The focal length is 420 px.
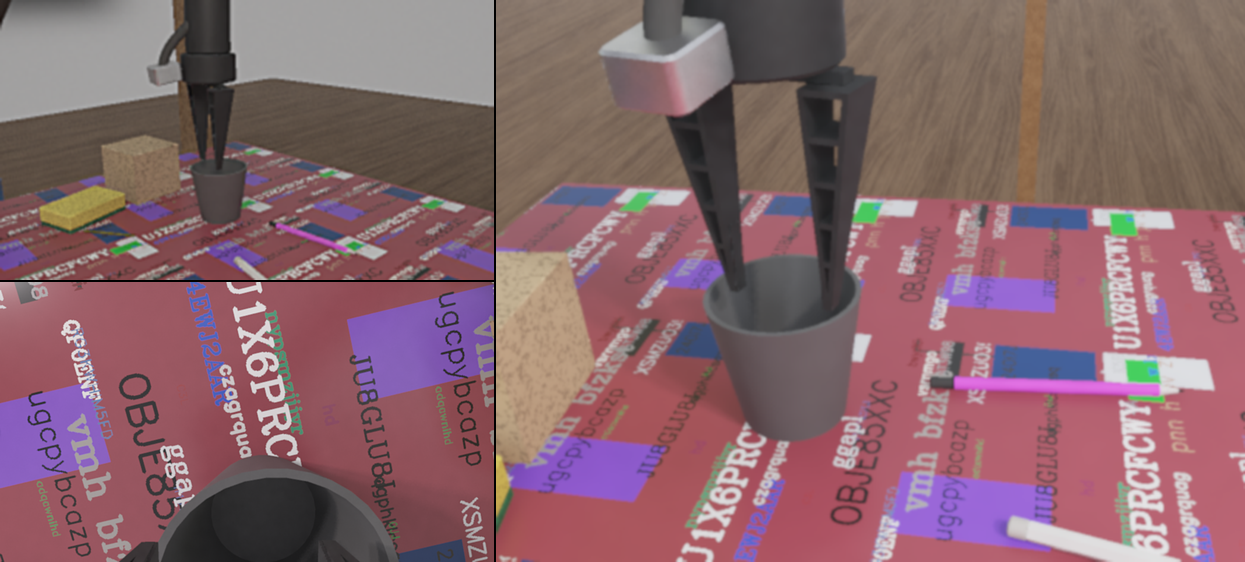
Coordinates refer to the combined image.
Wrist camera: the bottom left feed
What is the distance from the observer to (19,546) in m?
0.219

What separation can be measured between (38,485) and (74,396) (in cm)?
5.0

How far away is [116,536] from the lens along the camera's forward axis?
8.63 inches

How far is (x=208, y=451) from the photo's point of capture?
214 millimetres

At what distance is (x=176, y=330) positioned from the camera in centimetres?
20.5

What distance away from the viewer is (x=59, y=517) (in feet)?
0.713

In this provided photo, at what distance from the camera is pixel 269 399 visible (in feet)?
0.691

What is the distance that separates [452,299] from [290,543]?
5.76 inches

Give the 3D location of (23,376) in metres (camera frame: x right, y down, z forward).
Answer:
(-0.111, -0.023, 0.207)

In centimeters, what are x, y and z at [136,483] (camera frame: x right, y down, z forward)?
(-5.7, 3.2, 21.5)

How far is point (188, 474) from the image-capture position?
215 millimetres

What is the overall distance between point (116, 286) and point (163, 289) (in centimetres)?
2.3

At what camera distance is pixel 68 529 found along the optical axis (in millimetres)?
218

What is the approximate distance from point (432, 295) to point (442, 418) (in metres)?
0.062

